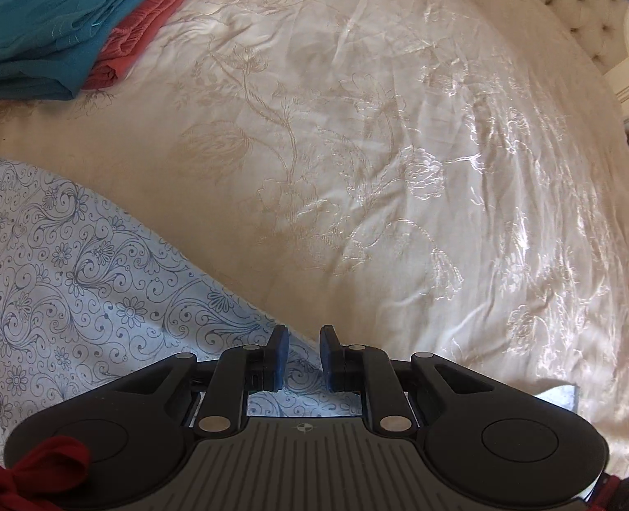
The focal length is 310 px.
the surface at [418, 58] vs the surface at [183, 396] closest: The surface at [183, 396].
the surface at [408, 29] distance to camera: 330mm.
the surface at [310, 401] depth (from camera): 170mm.
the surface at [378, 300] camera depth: 215mm.
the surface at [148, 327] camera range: 163mm.
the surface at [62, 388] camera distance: 135mm.
